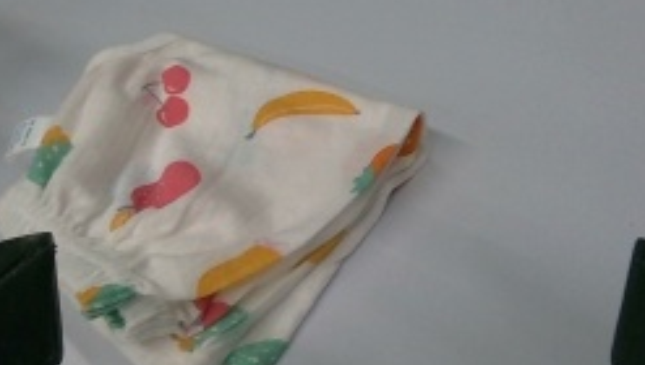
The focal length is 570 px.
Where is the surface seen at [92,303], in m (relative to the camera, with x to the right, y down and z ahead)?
(-0.071, 0.037, 0.168)

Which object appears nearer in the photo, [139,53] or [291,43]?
[139,53]

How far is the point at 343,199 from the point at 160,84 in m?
0.11

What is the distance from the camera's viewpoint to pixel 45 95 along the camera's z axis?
12.51 inches

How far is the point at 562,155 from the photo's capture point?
215mm

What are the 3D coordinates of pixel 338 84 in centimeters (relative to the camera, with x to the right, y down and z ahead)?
(0.7, -4.5, 26.9)

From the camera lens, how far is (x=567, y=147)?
21.7 centimetres

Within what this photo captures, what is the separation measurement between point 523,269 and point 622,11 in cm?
14.2

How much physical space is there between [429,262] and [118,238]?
4.31 inches

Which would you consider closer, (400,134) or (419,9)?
(400,134)

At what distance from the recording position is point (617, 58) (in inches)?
9.53

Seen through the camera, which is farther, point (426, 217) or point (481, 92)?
point (481, 92)

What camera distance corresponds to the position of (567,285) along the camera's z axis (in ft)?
0.59

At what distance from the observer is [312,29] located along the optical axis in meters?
0.30

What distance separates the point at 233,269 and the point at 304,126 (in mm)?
75

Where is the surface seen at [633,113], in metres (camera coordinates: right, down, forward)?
(0.115, -0.025, 0.222)

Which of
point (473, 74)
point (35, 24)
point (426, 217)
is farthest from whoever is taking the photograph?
point (35, 24)

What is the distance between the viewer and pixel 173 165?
22.8 cm

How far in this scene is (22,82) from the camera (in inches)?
13.15

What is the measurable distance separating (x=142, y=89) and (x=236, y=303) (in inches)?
4.51

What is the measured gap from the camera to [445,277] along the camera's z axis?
191 millimetres

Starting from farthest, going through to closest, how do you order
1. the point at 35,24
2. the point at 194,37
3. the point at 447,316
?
the point at 35,24
the point at 194,37
the point at 447,316

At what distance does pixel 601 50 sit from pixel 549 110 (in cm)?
4.1
